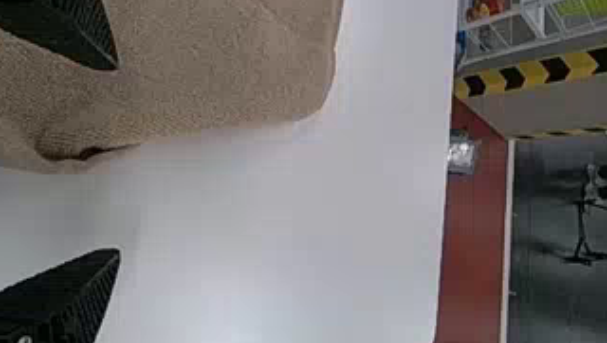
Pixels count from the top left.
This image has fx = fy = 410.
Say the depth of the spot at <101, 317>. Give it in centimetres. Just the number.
16.2
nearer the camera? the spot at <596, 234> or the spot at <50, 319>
spot at <50, 319>
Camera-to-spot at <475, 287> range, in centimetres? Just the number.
244.0
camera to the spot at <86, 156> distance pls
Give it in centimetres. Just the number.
22.2
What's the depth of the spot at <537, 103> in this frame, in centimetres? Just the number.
233.8
